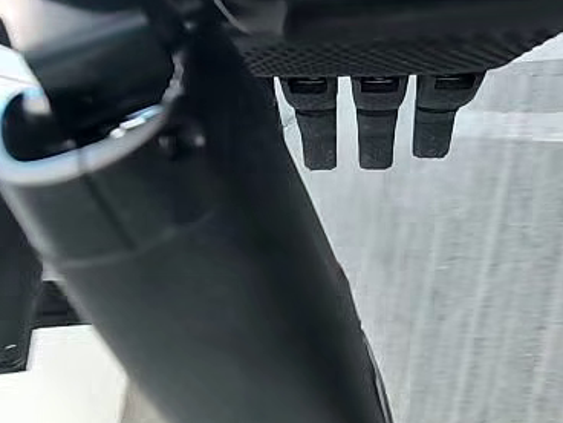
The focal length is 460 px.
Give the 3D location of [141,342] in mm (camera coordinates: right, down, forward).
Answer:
(-17, 16, 59)

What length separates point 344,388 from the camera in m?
0.068

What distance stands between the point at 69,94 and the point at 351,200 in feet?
2.884

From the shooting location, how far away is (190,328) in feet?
0.189

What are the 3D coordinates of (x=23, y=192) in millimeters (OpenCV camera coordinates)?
(-26, -2, 51)

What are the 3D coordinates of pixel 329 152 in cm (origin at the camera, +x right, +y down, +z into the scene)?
(1.8, -2.2, 17.3)

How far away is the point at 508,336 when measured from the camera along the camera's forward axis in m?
0.645

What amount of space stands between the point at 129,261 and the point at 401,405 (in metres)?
0.834

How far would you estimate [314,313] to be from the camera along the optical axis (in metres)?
0.062

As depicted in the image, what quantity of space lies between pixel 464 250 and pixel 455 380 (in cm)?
20.7

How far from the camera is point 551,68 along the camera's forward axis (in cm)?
62.4

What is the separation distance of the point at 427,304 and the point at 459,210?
169 millimetres

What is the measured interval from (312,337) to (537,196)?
0.675 metres

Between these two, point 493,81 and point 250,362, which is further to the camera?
point 493,81

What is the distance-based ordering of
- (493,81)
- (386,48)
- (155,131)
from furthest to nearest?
(493,81) > (386,48) > (155,131)

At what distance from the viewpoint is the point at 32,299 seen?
1.105m

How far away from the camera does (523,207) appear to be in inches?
25.24

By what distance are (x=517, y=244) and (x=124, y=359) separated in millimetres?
691

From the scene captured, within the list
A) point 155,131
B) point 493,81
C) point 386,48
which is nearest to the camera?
point 155,131

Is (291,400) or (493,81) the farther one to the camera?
(493,81)

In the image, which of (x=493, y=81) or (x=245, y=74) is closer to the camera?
(x=245, y=74)

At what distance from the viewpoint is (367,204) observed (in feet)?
2.888

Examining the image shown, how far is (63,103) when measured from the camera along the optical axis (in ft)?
0.182
